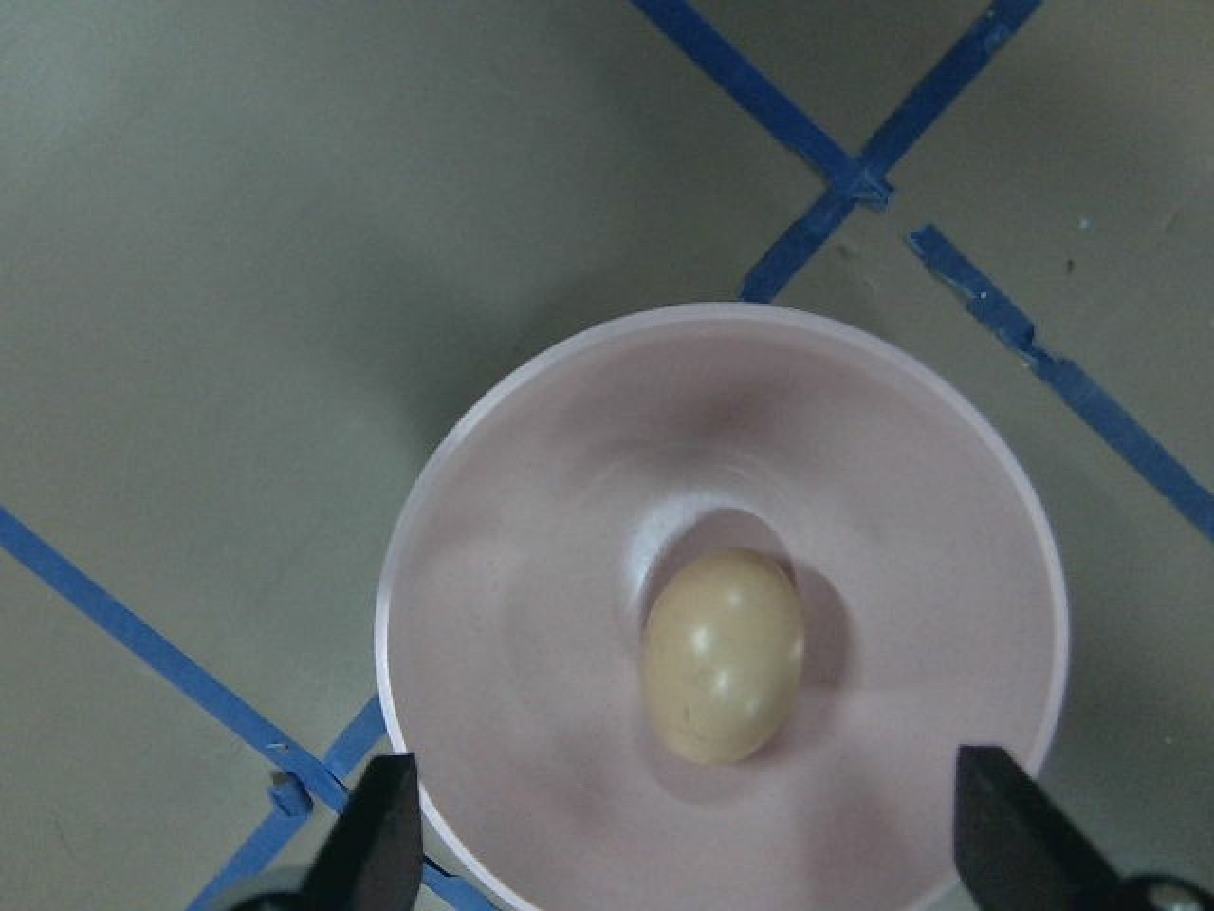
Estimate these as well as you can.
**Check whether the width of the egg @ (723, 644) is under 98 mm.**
Yes.

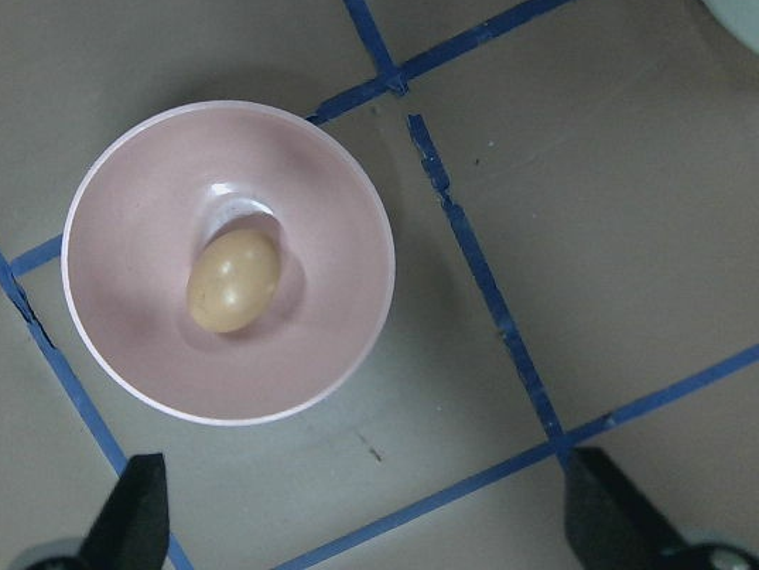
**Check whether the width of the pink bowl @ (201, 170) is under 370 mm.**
Yes.

